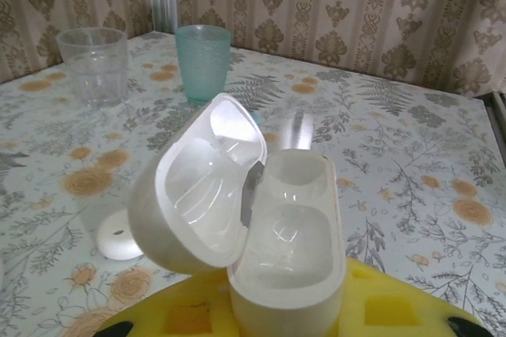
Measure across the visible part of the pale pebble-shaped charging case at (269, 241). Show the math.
True span ≈ 4.3 cm
Edges: (173, 138), (338, 315)
Span in the image = √((338 - 173)² + (315 - 138)²) = 242 px
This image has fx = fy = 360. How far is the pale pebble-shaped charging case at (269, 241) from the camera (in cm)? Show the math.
Depth = focal length × true span / span in the image = 360 × 4.3 / 242 = 6.4 cm
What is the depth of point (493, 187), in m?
0.416
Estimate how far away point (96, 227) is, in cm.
30.9
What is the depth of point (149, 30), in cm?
82.0
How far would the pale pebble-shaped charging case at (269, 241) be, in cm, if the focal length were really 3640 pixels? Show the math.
Depth = focal length × true span / span in the image = 3640 × 4.3 / 242 = 64.7 cm
